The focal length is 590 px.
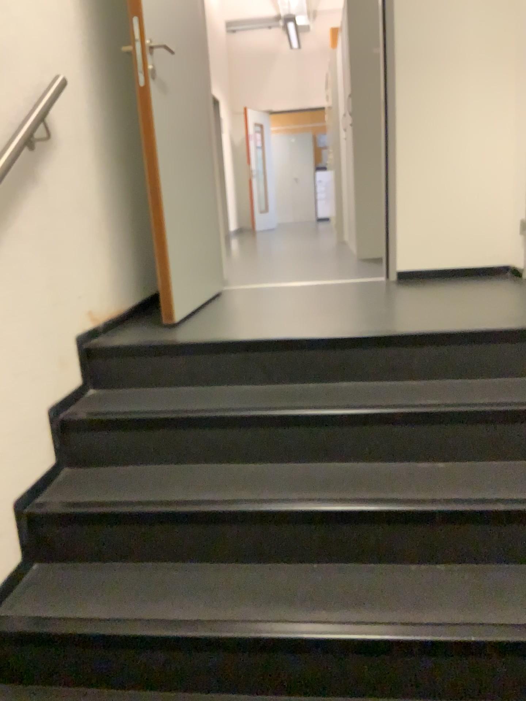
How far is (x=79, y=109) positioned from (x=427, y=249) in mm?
1826

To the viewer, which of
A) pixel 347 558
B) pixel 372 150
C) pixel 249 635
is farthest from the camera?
pixel 372 150

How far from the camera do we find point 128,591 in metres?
1.52

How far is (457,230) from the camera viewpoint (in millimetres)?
3053

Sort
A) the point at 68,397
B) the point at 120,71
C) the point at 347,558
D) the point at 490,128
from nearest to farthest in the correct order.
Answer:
the point at 347,558, the point at 68,397, the point at 120,71, the point at 490,128

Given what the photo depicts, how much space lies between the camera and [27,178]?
1.75m

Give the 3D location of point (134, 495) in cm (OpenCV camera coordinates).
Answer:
(-37, 44, 169)

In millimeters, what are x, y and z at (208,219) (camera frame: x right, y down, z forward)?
(-255, -589, 2814)

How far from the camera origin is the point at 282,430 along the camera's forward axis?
1.81 metres

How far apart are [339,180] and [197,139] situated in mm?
2067

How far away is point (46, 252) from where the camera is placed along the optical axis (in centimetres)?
185

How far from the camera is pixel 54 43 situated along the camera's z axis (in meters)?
1.96

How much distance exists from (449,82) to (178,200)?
150 centimetres

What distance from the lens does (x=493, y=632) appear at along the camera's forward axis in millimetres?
1309

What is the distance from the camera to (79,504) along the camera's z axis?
5.50 ft

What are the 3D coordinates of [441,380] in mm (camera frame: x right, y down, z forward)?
(582, 123, 1918)

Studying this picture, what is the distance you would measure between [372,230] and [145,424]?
9.63 ft

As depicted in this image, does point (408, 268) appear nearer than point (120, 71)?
No

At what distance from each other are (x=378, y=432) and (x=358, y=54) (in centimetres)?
335

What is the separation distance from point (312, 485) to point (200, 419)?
403 millimetres

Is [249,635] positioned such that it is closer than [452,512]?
Yes

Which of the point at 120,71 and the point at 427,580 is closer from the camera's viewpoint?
the point at 427,580

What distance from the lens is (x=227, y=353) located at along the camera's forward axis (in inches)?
80.4
